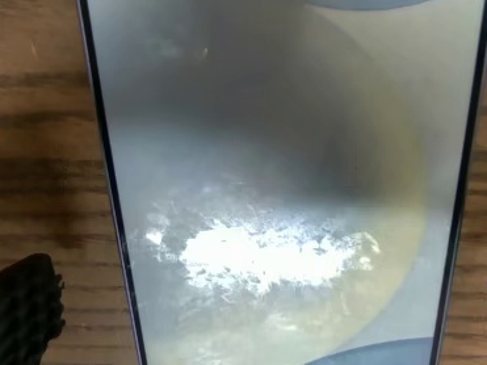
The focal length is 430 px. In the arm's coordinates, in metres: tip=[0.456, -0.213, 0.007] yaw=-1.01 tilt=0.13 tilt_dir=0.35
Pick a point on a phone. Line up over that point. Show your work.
Phone: pixel (286, 11)
Spot straight below the gripper: (259, 276)
Error right in the picture ≈ 0.004 m
Error up in the picture ≈ 0.058 m
Picture right, in the arm's axes = (cos(yaw), sin(yaw)) = (cos(-1.01), sin(-1.01)) = (0.532, -0.847)
Picture up, in the arm's axes = (-sin(yaw), cos(yaw)) = (0.847, 0.532)
Move = error right × picture right + error up × picture up = 0.004 × (0.532, -0.847) + 0.058 × (0.847, 0.532) = (0.051, 0.027) m
Goal = tip + move = (0.456, -0.213) + (0.051, 0.027) = (0.507, -0.186) m
Length of the move = √(0.051² + 0.027²) = 0.058 m
Already lined up (within 0.02 m)? 0.058 ≥ 0.02, so no
